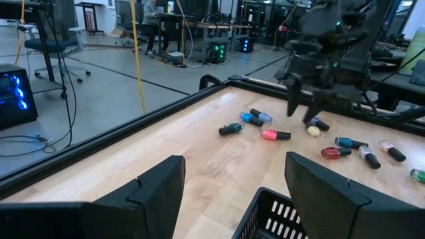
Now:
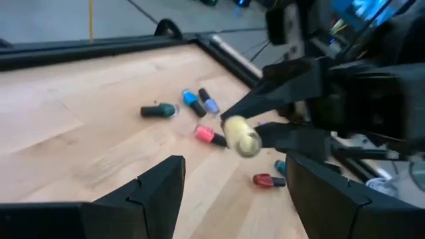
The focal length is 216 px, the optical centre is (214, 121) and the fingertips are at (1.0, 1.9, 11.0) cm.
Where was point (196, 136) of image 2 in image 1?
[264, 138]
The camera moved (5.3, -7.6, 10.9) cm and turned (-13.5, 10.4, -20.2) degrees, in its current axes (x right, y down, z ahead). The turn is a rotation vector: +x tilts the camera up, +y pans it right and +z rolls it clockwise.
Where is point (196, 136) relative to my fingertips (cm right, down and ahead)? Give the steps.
Same point in image 1: (264, 138)
Lens distortion: small
Without the rotation = (264, 138) rotated by (13.5, -10.4, 20.2) degrees = (225, 97)
Shift in y = 97 - 136 = -39 px
Pixels from centre = 97 - 121 = -24 px
Depth = (focal length × move down - pixels from centre × move ahead) / shift = (216 × (-7.6) - (-24) × 10.9) / (-39) = (-1641.6 - (-261.6)) / (-39) = -1380 / (-39) = 35.4 cm
Right of the camera = (x - centre x) × depth / focal length = (196 - 214) × 35.4 / 216 = -2.9 cm
Down from the camera = (y - centre y) × depth / focal length = (136 - 121) × 35.4 / 216 = 2.5 cm
Offset = (right, down, depth) - fingertips = (-2.9, 2.5, 35.4) - (1.0, 1.9, 11.0) = (-3.9, 0.6, 24.4) cm
Between the fingers? no
